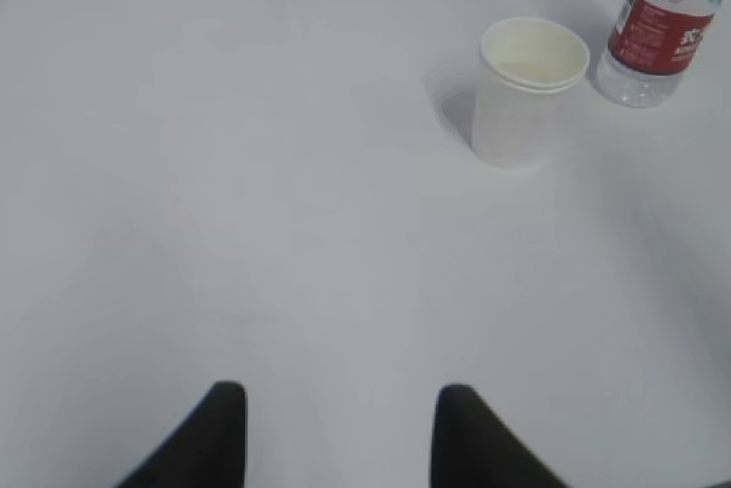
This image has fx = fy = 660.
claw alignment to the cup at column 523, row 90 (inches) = right 4.5, then up 0.4
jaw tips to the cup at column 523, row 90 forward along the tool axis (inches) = 12.8
